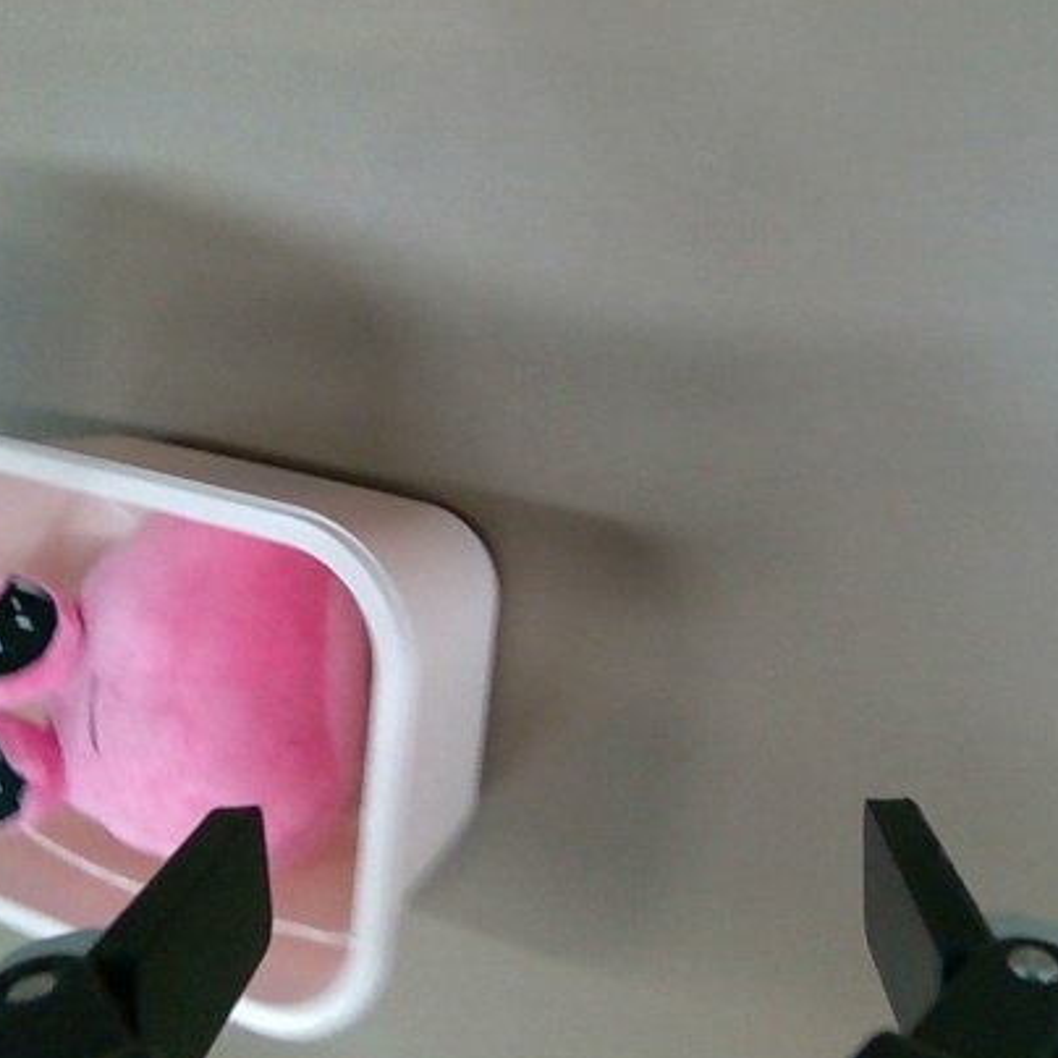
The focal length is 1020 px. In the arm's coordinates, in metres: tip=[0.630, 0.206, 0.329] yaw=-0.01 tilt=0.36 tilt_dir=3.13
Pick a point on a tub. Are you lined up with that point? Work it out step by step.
Tub: pixel (422, 682)
Going straight down, the gripper lands at: (854, 502)
Error right in the picture ≈ -0.163 m
Error up in the picture ≈ -0.066 m
Picture right, in the arm's axes = (cos(yaw), sin(yaw)) = (cos(-0.01), sin(-0.01)) = (1.000, -0.010)
Picture up, in the arm's axes = (-sin(yaw), cos(yaw)) = (0.010, 1.000)
Move = error right · picture right + error up · picture up = -0.163 · (1.000, -0.010) + (-0.066) · (0.010, 1.000) = (-0.164, -0.064) m
New position = tip + move = (0.630, 0.206) + (-0.164, -0.064) = (0.466, 0.142) m
Distance to move = √((-0.164)² + (-0.064)²) = 0.176 m
Lined up (within 0.02 m)? 0.176 ≥ 0.02, so no
